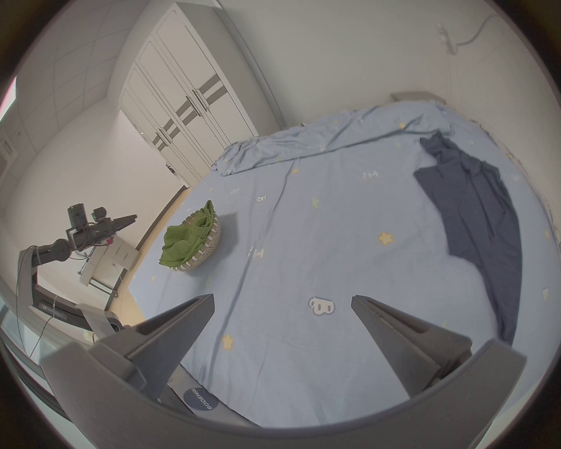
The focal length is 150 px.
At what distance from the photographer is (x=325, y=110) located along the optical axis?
4.241ft

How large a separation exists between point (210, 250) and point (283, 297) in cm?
29.5

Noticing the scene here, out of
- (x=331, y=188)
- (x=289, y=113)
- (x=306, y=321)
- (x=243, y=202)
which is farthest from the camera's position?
(x=289, y=113)

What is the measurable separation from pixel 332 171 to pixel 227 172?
701 mm

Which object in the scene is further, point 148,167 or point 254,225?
point 148,167

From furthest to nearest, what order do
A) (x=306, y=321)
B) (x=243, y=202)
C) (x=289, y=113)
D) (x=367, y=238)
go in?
(x=289, y=113)
(x=243, y=202)
(x=367, y=238)
(x=306, y=321)

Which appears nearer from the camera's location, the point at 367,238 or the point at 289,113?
the point at 367,238

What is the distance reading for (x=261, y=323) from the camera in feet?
0.959

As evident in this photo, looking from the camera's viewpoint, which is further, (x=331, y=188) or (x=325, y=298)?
(x=331, y=188)

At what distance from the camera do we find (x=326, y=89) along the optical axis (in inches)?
43.87

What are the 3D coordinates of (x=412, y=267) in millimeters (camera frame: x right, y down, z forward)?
(259, 83, 232)

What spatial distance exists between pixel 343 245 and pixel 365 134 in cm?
53.6

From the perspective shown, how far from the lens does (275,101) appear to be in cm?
134.0

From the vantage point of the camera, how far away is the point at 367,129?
544 millimetres

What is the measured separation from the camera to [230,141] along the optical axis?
1.351 metres

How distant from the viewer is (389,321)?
0.054 m

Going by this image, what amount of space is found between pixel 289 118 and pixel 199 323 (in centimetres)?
187.1

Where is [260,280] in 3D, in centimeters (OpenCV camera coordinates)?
(-5.0, 13.9, 36.6)

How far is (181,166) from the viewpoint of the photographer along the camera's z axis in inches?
72.61

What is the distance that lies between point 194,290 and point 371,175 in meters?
0.677

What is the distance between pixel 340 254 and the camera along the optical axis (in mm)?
321

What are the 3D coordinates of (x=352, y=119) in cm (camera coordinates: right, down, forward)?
(35.1, -50.8, 60.1)

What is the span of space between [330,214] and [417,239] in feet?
0.738
